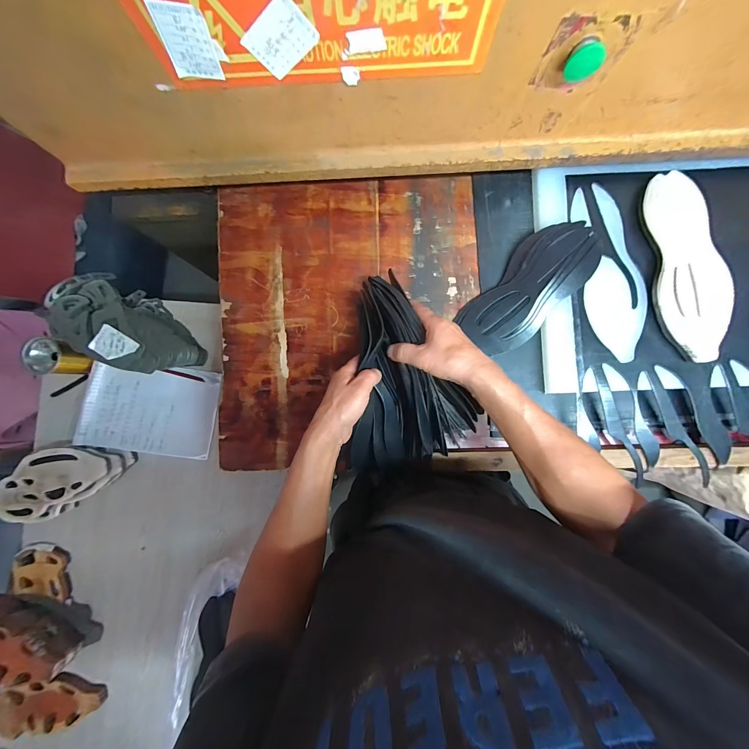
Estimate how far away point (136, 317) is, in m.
0.544
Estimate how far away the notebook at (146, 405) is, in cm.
68.2
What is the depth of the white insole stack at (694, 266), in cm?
49.4
